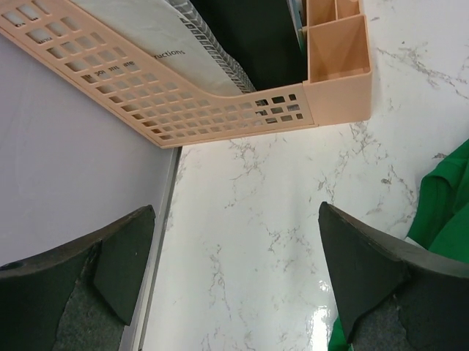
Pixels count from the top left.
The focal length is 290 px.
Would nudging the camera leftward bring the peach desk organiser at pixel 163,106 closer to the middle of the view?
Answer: Yes
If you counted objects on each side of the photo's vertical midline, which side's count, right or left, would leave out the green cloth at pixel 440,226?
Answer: Left
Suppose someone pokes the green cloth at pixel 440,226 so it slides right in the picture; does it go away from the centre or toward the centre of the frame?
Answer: Away from the centre
